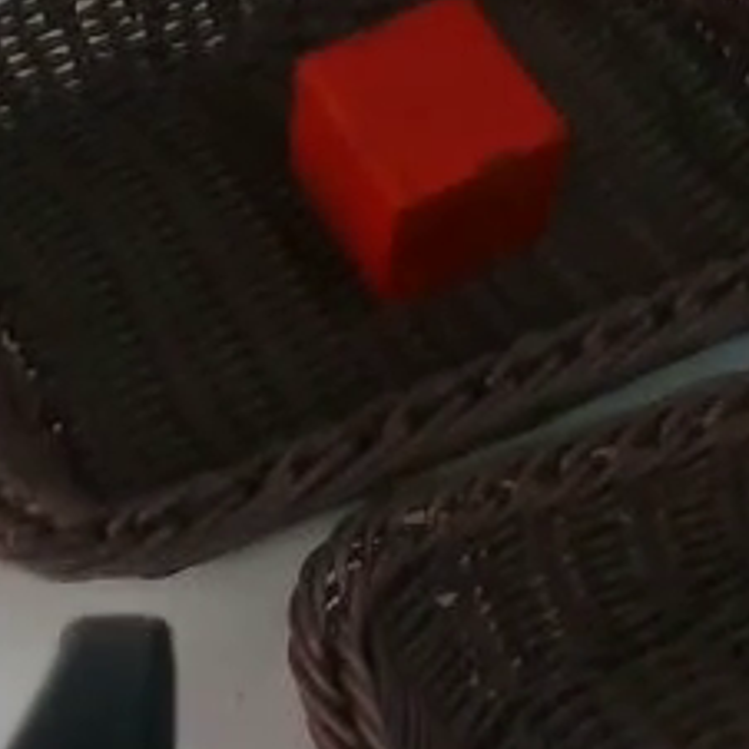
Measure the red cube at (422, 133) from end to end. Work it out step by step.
Physical span ≈ 6.8 cm
Edge pixels: (366, 29), (492, 263)
Apparent span = √((492 − 366)² + (263 − 29)²) = 266 px
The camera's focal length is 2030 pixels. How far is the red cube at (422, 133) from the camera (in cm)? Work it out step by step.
Distance from the camera = focal length × physical span ÷ apparent span = 2030 × 6.8 ÷ 266 = 51.9 cm
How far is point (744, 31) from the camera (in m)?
0.571
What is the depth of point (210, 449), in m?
0.496
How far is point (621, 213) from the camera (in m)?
0.541
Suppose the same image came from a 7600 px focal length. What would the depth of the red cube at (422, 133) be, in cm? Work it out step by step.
Distance from the camera = focal length × physical span ÷ apparent span = 7600 × 6.8 ÷ 266 = 194.3 cm
